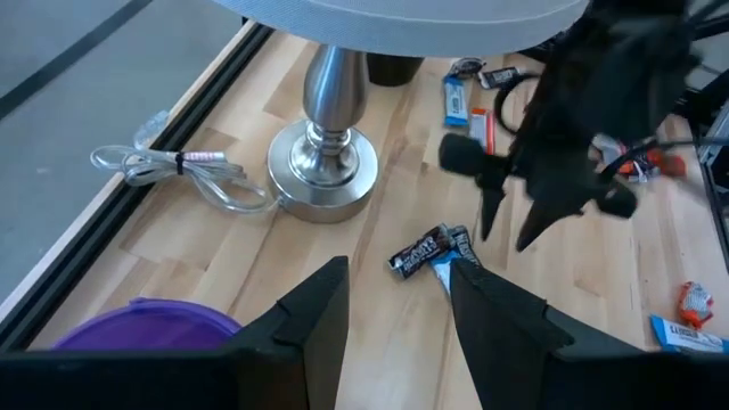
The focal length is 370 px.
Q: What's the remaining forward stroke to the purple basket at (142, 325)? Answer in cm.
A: 10.7 centimeters along the approach axis.
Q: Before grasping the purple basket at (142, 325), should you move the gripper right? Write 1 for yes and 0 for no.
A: 0
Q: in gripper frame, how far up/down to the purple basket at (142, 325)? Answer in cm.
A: You'd move 10.2 centimeters down.
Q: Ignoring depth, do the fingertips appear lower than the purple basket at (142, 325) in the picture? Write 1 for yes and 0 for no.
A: 0.
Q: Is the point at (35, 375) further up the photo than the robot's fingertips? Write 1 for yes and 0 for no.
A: 0.
